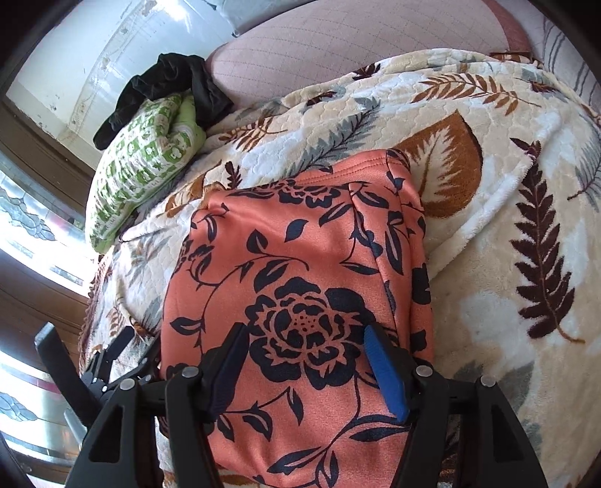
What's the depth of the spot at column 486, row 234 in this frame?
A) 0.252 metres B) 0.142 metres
B)
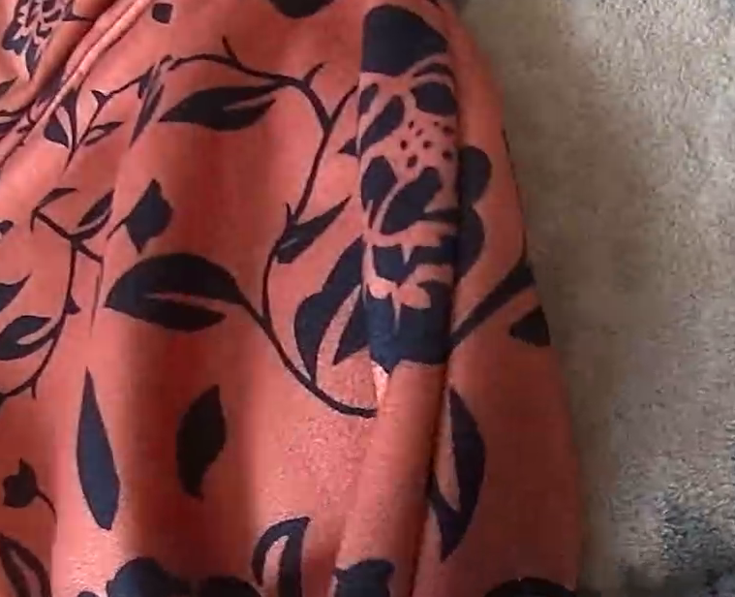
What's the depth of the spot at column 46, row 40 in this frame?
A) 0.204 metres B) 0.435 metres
A)
